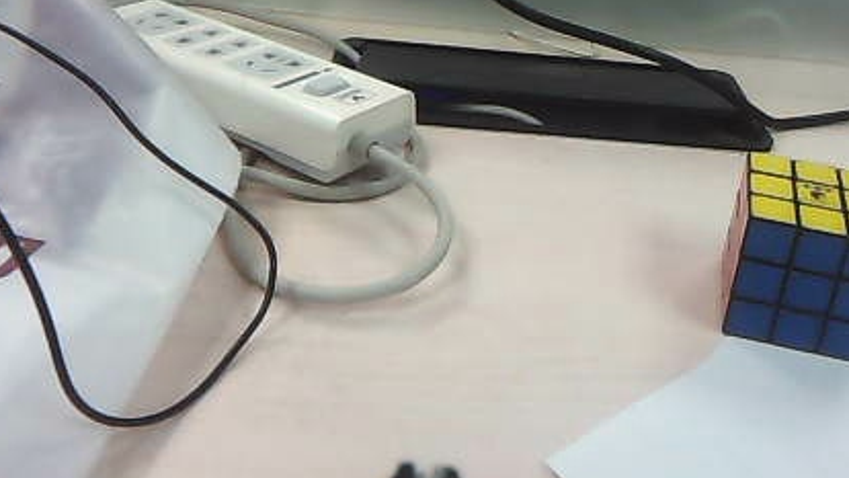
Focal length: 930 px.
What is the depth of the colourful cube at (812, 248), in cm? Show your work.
Actual span ≈ 7.7 cm
Opposite edges: (791, 347), (830, 167)
Span in the image = √((830 − 791)² + (347 − 167)²) = 184 px
Distance = focal length × actual span / span in the image = 930 × 7.7 / 184 = 38.9 cm
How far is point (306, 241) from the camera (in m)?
0.41
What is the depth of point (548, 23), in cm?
51.2
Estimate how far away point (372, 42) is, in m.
0.61
